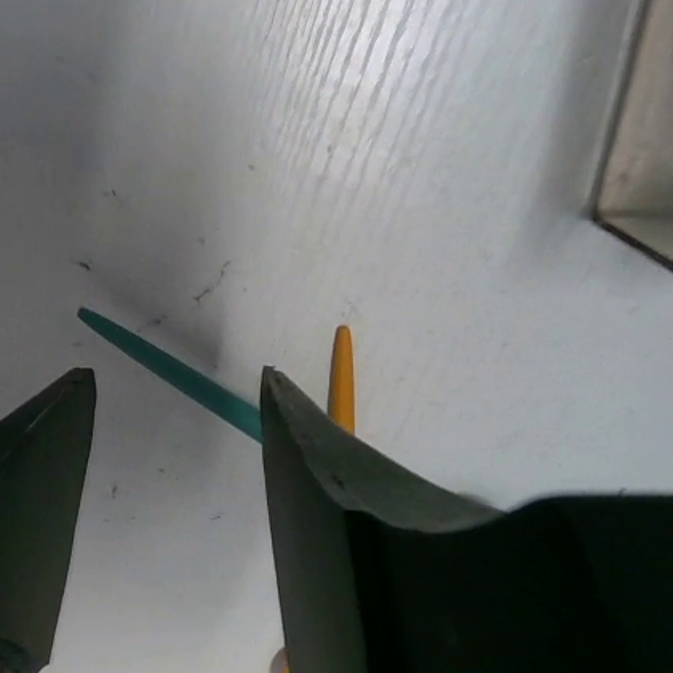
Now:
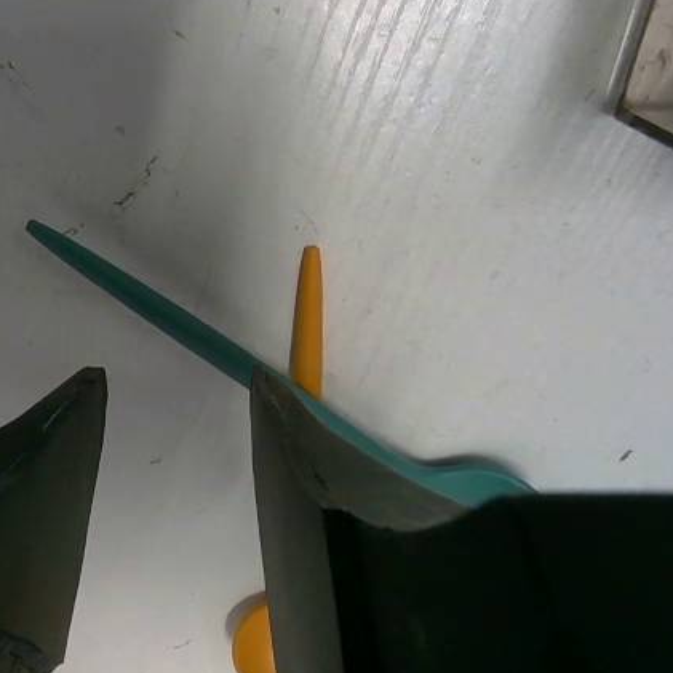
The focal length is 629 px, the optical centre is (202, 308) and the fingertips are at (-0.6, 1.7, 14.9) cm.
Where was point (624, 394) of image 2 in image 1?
[613, 439]
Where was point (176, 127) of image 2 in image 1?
[247, 237]
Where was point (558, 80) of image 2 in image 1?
[546, 195]
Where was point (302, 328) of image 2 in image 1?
[336, 392]
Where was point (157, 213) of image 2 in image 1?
[227, 305]
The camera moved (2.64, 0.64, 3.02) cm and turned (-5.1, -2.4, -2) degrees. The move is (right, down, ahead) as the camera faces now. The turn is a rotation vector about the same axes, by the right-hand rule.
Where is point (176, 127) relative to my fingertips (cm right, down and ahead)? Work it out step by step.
In image 1: (247, 237)
Lens distortion: small
Corrected for the turn = (247, 237) rotated by (5.1, 2.4, 2) degrees = (278, 181)
Shift in x = 278 - 176 = 102 px
Pixels from centre = 278 - 202 = 76 px
Depth = (focal length · move right - pixels from centre · move ahead) / shift = (629 · 2.64 - 76 · 3.02) / 102 = (1660.56 - 229.52) / 102 = 1431.04 / 102 = 14.0 cm
Right of the camera = (x - centre x) · depth / focal length = (176 - 202) · 14.0 / 629 = -0.6 cm
Down from the camera = (y - centre y) · depth / focal length = (127 - 308) · 14.0 / 629 = -4.0 cm
Offset = (right, down, depth) - fingertips = (-0.6, -4.0, 14.0) - (-0.6, 1.7, 14.9) = (0.0, -5.7, -0.9) cm
Between the fingers? no
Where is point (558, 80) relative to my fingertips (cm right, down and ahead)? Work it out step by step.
In image 1: (546, 195)
Lens distortion: small
Corrected for the turn = (546, 195) rotated by (5.1, 2.4, 2) degrees = (593, 146)
Shift in y = 146 - 80 = 66 px
Pixels from centre = 146 - 308 = -162 px
Depth = (focal length · move down - pixels from centre · move ahead) / shift = (629 · 0.64 - (-162) · 3.02) / 66 = (402.56 - (-489.24)) / 66 = 891.8 / 66 = 13.5 cm
Right of the camera ≈ 7.8 cm
Down from the camera ≈ -5.0 cm
Offset = (right, down, depth) - fingertips = (7.8, -5.0, 13.5) - (-0.6, 1.7, 14.9) = (8.4, -6.7, -1.4) cm
Between the fingers? no
